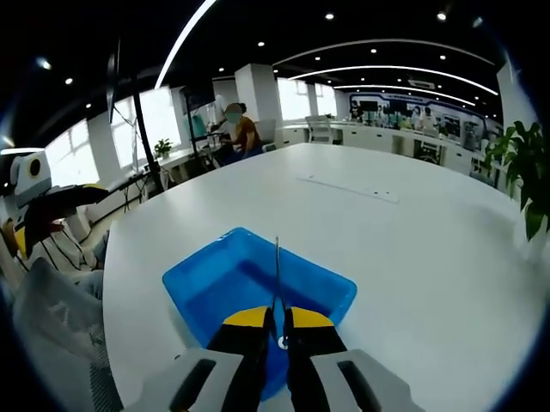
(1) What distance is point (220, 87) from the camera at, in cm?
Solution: Roughly 358.9 centimeters.
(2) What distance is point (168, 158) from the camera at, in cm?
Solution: Roughly 223.1 centimeters.
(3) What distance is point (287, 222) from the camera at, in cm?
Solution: Roughly 32.9 centimeters.
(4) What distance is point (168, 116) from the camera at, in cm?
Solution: Roughly 316.8 centimeters.
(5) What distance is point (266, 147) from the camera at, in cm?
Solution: Roughly 203.5 centimeters.
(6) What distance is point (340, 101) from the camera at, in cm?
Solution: Roughly 529.0 centimeters.
